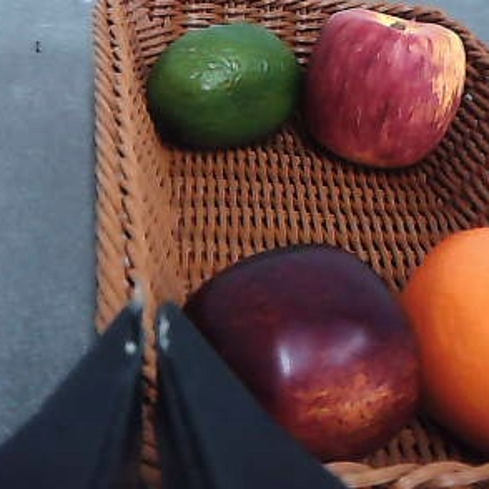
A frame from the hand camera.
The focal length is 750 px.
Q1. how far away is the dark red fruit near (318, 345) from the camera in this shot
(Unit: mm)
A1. 192 mm

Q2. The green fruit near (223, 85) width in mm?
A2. 74 mm

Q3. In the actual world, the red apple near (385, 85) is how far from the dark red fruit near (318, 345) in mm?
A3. 168 mm

